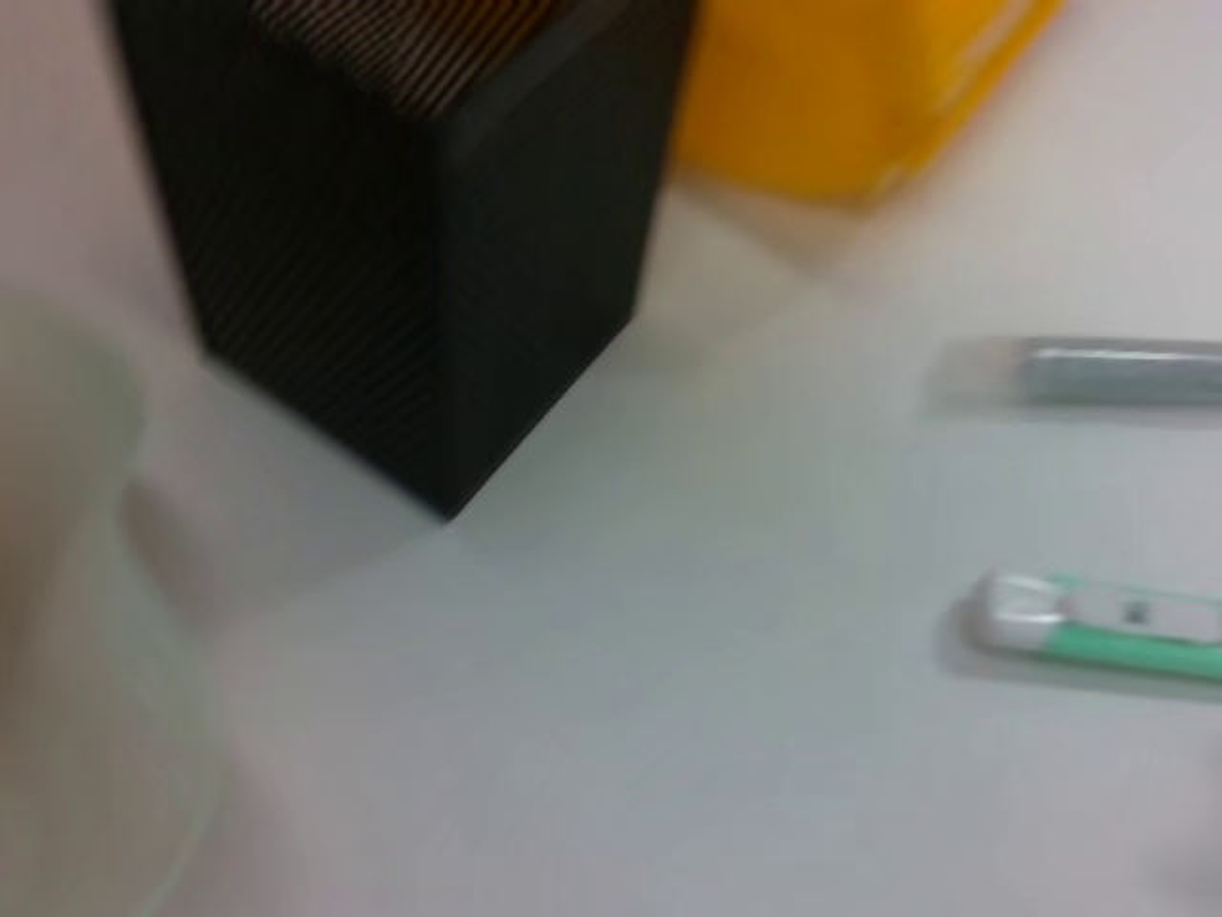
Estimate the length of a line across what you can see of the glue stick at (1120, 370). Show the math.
Physical size ≈ 1.6 cm
Edges: (1120, 401), (1122, 340)
Apparent size = √((1122 − 1120)² + (401 − 340)²) = 61 px
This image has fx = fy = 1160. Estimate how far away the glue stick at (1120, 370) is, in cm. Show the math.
Distance = focal length × physical size / apparent size = 1160 × 1.6 / 61 = 30.4 cm
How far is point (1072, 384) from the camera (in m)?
0.28
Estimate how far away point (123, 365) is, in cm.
20.7
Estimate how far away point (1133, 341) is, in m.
0.29
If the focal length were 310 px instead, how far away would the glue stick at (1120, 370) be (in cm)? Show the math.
Distance = focal length × physical size / apparent size = 310 × 1.6 / 61 = 8.1 cm
